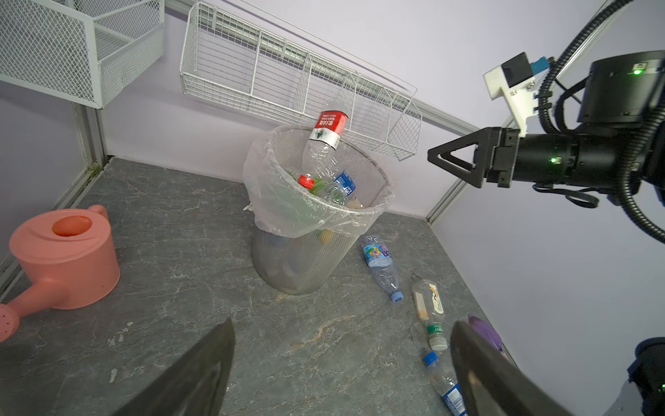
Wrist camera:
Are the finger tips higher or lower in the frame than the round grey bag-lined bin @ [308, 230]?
lower
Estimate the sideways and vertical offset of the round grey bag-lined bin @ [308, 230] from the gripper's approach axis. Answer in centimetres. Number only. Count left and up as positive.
[4.3, -11.4]
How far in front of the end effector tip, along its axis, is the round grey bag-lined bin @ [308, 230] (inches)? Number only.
10.0
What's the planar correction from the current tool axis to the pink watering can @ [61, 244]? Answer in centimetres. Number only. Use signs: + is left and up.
[37.6, -10.2]
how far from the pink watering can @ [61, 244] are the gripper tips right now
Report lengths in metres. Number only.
0.439
